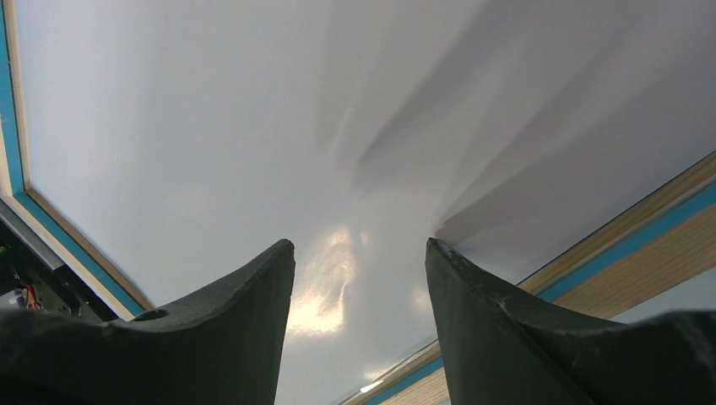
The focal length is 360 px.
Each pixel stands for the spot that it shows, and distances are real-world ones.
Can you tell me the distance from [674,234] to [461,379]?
0.070 m

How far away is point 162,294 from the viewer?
0.913 feet

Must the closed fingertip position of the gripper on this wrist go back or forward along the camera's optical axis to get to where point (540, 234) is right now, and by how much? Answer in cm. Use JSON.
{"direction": "back", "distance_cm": 2.3}

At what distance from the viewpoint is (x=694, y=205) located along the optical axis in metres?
0.095

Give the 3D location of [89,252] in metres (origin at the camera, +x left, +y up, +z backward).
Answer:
(0.229, -0.041, -0.303)

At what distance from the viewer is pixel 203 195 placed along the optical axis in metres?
0.205

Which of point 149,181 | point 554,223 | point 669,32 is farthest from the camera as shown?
point 149,181

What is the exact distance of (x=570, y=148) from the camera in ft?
0.367

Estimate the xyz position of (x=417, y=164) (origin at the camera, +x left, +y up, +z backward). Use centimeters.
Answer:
(-2.1, 1.5, -13.8)

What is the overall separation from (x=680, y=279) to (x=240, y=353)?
118mm

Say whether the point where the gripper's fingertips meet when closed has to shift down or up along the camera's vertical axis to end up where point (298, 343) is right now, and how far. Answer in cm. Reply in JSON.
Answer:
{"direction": "down", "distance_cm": 6.9}

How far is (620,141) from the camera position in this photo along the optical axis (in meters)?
0.105

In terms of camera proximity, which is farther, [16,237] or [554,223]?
[16,237]

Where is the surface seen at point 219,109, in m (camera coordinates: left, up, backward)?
(0.068, 0.045, -0.172)

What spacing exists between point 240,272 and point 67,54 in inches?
7.87

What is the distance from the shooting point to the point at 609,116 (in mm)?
104

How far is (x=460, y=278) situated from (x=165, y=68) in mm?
170

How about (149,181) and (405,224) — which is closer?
(405,224)

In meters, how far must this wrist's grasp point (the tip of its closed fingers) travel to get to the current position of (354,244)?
0.020

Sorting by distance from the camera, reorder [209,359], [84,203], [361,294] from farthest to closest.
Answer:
[84,203] → [361,294] → [209,359]

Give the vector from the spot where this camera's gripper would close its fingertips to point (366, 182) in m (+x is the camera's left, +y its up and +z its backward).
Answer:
(-0.003, 0.026, -0.002)

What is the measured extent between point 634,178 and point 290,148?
127 mm

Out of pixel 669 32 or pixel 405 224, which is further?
pixel 405 224

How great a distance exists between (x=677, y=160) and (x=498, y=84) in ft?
0.176

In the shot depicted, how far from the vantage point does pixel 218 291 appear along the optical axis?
3.57 inches

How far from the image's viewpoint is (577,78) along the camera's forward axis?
10.4 cm

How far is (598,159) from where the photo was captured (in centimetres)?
10.9
